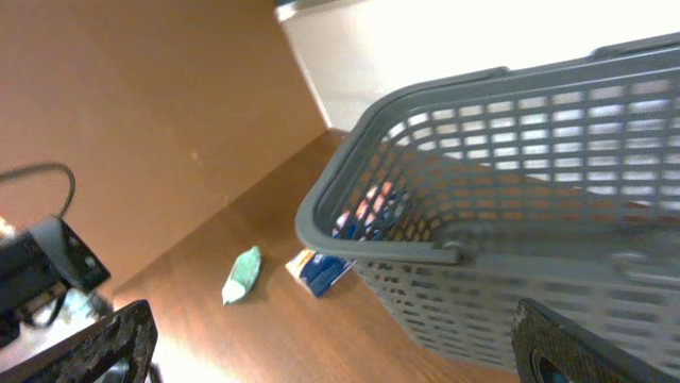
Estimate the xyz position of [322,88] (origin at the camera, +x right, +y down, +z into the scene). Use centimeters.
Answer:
(-4.4, -31.0, 105.0)

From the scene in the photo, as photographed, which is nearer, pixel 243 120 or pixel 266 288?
pixel 266 288

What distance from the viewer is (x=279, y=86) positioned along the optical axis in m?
1.033

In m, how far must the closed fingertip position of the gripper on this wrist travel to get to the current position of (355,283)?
0.543

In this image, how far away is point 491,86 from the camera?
0.428 metres

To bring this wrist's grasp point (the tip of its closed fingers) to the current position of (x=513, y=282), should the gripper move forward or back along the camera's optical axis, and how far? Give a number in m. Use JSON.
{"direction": "forward", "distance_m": 0.146}

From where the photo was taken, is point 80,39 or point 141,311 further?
point 80,39

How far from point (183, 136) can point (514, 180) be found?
79.7 centimetres

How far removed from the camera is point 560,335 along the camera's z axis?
2.76 inches

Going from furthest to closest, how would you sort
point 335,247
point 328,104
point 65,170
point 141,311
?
point 328,104
point 65,170
point 335,247
point 141,311

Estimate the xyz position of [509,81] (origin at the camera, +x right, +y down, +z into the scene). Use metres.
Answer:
(0.209, -0.132, 0.415)

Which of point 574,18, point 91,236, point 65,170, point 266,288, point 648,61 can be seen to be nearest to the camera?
point 648,61

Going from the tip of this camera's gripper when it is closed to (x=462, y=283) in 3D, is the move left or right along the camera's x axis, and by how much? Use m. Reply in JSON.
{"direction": "right", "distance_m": 0.101}

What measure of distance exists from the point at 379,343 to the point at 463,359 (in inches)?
5.44

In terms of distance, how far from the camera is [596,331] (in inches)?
9.87

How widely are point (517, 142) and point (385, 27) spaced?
38.6cm

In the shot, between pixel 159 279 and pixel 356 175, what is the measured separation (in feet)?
2.313

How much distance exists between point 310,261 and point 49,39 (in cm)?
71.0

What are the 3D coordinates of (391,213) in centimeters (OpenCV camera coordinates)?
(7.7, 3.2, 49.0)

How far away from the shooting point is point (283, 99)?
105.3 centimetres

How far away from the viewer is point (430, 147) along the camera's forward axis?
1.696 ft

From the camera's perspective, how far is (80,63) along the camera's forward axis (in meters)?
0.748

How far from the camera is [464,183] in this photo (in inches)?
21.05

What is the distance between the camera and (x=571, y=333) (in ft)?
0.236

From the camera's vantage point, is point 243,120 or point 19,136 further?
point 243,120

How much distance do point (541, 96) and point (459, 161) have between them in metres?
0.139

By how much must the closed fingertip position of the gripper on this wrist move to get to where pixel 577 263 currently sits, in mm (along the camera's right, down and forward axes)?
(145, 9, 111)
